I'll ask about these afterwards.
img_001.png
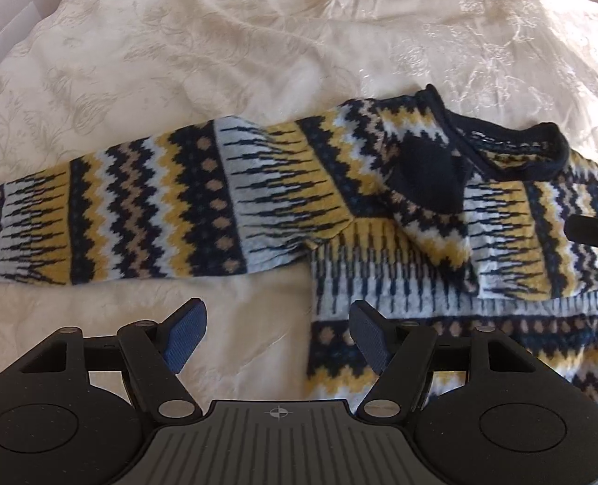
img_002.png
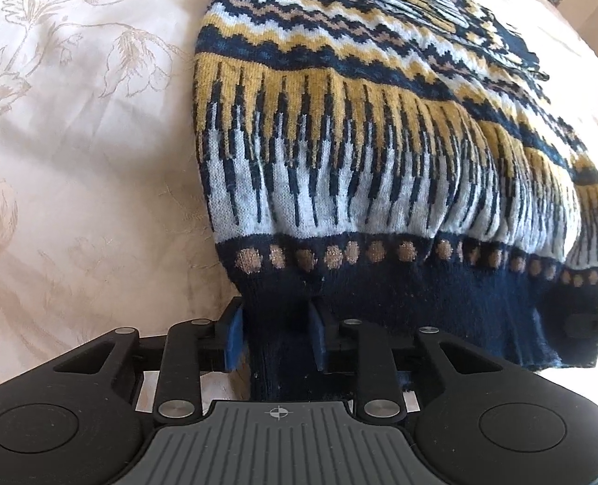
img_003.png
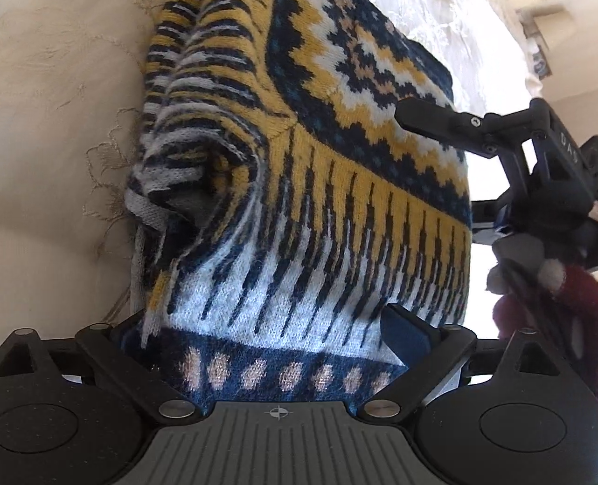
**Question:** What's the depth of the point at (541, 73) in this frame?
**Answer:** 1.48 m

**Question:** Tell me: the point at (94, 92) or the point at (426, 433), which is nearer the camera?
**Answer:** the point at (426, 433)

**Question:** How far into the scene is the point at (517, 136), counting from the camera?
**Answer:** 0.14 m

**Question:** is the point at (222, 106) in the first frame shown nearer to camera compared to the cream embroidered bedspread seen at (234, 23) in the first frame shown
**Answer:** yes

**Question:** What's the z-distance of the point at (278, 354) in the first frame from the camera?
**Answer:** 0.22 m

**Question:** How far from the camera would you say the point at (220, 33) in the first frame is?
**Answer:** 0.36 m

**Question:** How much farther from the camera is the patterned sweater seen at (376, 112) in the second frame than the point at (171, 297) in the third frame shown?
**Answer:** 0.07 m

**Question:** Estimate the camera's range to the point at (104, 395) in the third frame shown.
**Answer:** 0.06 m

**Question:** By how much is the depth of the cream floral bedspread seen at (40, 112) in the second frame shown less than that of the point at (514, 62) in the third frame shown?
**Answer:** 0.62 m

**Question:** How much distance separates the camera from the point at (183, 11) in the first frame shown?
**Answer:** 0.39 m

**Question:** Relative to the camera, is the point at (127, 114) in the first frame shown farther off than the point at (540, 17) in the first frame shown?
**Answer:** no

